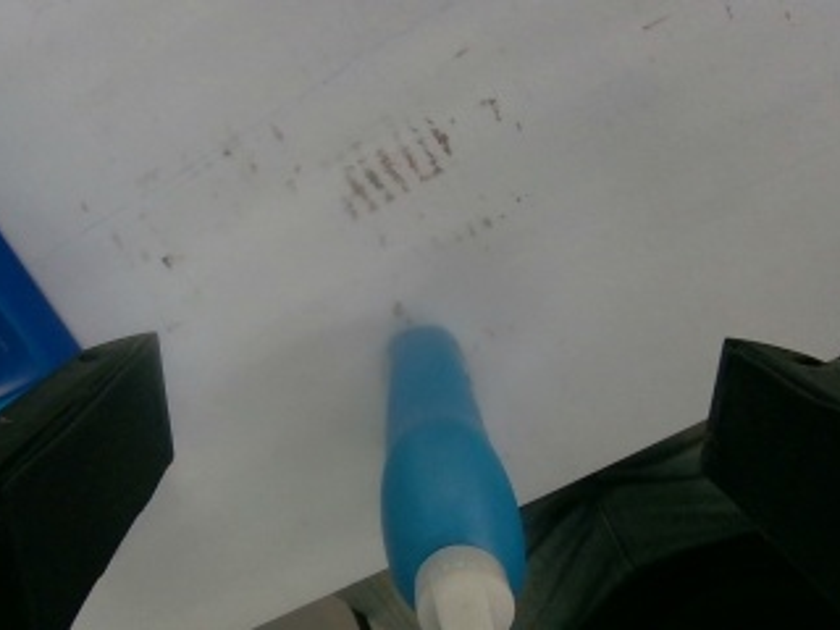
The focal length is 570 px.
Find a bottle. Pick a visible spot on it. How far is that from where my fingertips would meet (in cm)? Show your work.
Where the fingertips would meet: pixel (424, 353), depth: about 11.4 cm
Bottle: pixel (455, 544), depth: about 19.9 cm
Forward = object depth - fingertip depth = 19.9 - 11.4 = 8.5 cm
Right of the fingertips: about 1.8 cm
Down from the fingertips: about 7.3 cm
Distance = sqrt(forward^2 + right^2 + down^2) = sqrt(8.5^2 + 1.8^2 + 7.3^2) = 11.3 cm
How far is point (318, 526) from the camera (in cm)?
39.5
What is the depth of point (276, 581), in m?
0.408
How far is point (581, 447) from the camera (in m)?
0.378
